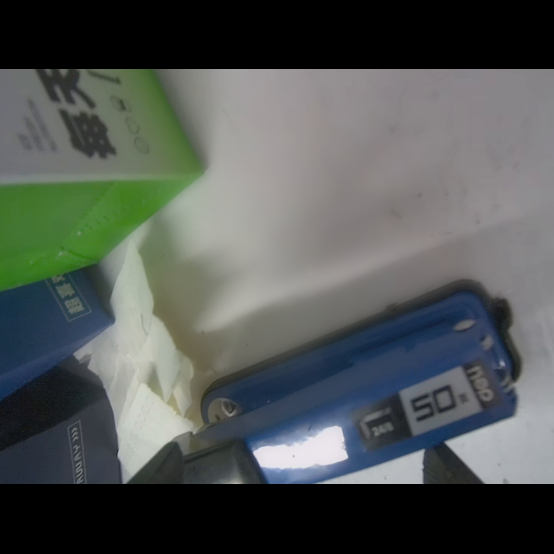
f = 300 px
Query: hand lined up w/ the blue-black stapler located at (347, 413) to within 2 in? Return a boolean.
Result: true
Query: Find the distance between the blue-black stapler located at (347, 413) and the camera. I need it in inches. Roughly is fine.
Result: It's about 4 in away.
